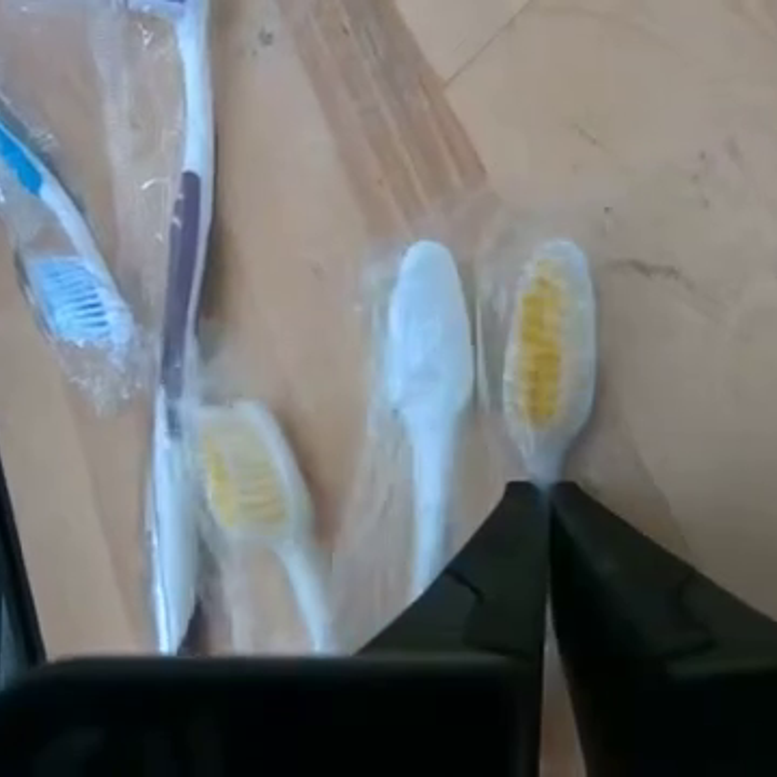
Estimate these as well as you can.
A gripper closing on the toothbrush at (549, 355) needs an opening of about 1.3 cm.
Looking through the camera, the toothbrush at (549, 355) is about 9.9 cm away.
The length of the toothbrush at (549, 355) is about 3.5 cm.
